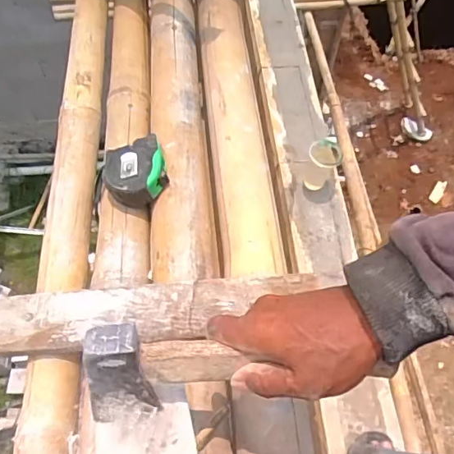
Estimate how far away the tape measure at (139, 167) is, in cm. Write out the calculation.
Endpoints: (123, 146), (148, 207)
True span ≈ 8.3 cm
Span in pixels = √((148 - 123)² + (207 - 146)²) = 66 px
Focal length ≈ 500 px
Depth = focal length · true span / span in pixels = 500 · 8.3 / 66 = 62.9 cm
